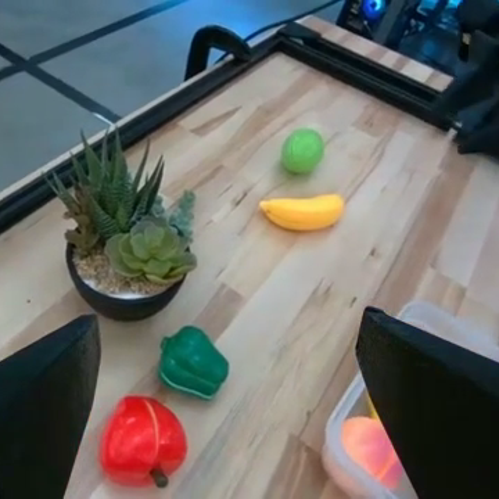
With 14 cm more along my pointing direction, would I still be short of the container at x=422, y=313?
yes
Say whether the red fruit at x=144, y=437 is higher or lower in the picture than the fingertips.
In the picture, the red fruit at x=144, y=437 appears lower than the fingertips.
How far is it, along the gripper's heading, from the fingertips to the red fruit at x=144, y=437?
That'd be 13.4 cm.
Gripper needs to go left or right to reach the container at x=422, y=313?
Right, that's it.
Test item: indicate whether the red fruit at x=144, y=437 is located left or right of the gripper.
left
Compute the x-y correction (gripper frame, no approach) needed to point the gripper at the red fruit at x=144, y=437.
The sideways and vertical offset from the gripper's axis to the red fruit at x=144, y=437 is 3.6 cm to the left and 15.4 cm down.
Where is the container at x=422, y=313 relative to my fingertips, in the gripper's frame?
You'd move 18.5 cm to the right, 11.7 cm down and 23.4 cm forward.
